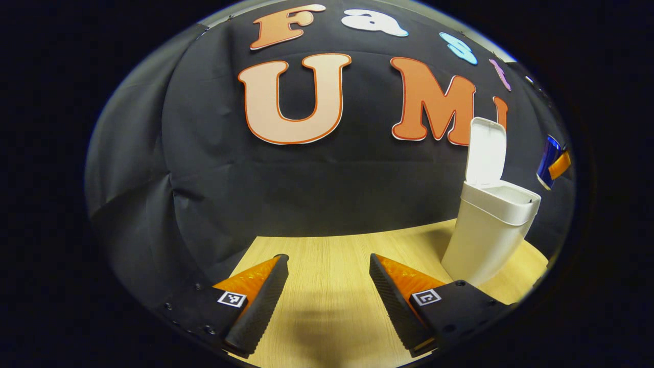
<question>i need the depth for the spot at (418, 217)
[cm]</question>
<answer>56.7 centimetres.</answer>
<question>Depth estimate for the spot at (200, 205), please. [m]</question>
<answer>0.398 metres.</answer>
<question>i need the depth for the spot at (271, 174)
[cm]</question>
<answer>45.7 centimetres.</answer>
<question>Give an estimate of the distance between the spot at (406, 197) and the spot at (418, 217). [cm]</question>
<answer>13.7 centimetres.</answer>
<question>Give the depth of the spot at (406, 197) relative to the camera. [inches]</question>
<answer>20.7 inches.</answer>
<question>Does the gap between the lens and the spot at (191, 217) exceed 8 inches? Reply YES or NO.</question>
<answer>YES.</answer>
